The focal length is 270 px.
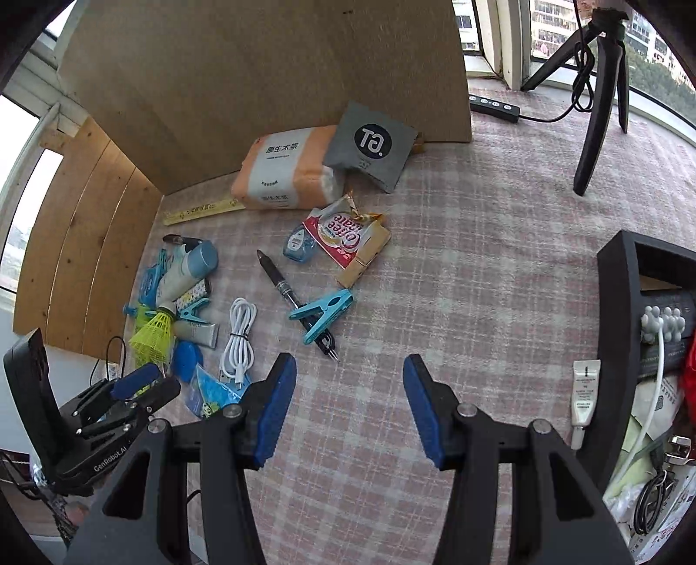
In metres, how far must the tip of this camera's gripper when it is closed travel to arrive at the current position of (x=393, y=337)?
0.064

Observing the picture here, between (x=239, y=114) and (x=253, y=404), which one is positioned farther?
(x=239, y=114)

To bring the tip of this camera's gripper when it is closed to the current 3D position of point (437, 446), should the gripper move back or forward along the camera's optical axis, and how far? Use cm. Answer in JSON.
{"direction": "back", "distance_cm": 6.4}

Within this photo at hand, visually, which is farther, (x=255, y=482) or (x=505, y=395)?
(x=255, y=482)

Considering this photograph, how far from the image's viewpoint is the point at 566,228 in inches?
6.17

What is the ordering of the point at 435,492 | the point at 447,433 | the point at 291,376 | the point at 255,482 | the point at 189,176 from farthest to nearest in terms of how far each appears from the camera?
1. the point at 189,176
2. the point at 255,482
3. the point at 435,492
4. the point at 291,376
5. the point at 447,433

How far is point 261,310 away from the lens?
0.775 feet

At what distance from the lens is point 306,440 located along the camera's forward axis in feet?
0.624

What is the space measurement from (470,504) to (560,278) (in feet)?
0.578

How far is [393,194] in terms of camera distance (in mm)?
214

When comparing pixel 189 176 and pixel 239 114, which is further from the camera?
pixel 189 176

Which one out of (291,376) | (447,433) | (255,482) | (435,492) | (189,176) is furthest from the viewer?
(189,176)

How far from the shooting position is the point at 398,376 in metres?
0.178

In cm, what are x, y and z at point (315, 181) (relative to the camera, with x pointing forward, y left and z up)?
(20.3, 2.9, 8.5)

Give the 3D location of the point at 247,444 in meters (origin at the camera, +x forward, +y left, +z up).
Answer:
(0.064, 0.030, -0.045)

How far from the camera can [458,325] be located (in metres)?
0.171

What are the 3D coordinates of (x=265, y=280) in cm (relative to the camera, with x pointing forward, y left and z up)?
(24.4, 8.1, 0.7)

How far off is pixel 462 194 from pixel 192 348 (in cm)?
30.7

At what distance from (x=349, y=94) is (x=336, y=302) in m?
0.178

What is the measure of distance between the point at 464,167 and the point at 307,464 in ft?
0.925

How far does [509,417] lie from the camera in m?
0.142

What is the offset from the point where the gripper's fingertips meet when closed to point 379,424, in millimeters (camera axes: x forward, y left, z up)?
(44, -19, -61)

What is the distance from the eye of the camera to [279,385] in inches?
3.59

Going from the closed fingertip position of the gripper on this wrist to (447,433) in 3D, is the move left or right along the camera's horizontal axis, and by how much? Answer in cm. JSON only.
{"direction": "right", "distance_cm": 2.8}

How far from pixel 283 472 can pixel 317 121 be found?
12.61 inches

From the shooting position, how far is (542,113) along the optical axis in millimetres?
180

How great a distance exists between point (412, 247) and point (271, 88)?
0.629 ft
